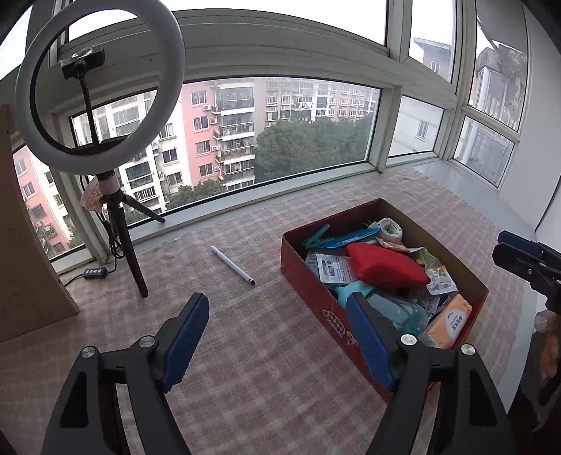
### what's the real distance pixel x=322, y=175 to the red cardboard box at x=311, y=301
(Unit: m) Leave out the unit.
0.442

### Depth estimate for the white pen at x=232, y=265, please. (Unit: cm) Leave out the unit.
39.4

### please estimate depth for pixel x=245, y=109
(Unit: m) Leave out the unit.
0.446

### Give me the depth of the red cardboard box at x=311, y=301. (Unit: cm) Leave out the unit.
32.1

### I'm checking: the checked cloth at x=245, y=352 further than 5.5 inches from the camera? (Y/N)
Y

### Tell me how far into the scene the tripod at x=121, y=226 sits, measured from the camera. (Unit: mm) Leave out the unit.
293

